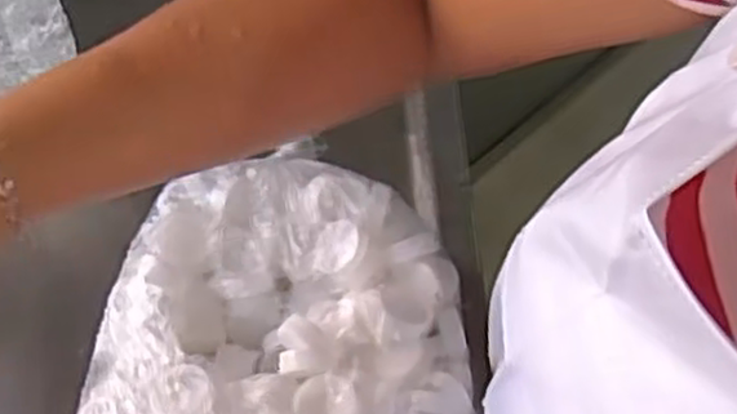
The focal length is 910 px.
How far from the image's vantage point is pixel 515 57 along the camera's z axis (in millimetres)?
390

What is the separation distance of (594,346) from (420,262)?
0.232m

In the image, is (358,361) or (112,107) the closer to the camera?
(112,107)

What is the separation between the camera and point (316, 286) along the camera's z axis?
0.516m

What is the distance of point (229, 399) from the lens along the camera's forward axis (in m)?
0.463

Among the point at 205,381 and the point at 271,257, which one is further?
the point at 271,257

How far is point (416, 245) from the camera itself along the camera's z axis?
51.2 cm

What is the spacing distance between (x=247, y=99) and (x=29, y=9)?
7.72 inches

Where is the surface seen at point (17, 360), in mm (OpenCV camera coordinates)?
(-197, 87, 518)

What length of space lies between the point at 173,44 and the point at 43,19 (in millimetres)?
193

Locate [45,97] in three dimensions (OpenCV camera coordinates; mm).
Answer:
(-115, -39, 331)

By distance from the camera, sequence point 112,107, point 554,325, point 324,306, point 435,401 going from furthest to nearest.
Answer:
point 324,306
point 435,401
point 112,107
point 554,325

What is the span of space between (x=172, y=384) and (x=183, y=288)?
0.062m

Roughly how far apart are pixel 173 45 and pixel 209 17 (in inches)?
0.73

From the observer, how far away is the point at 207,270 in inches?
20.89

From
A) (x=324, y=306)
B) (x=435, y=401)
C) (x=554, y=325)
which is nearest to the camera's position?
(x=554, y=325)

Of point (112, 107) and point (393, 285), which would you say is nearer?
point (112, 107)

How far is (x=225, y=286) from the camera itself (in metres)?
0.510

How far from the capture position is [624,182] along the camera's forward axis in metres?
0.234

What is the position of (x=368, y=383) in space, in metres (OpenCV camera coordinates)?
(0.000, 0.094, 0.479)

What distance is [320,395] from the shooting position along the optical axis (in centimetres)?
46.1

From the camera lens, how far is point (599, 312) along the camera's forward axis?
0.906 ft

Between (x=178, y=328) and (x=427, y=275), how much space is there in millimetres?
141
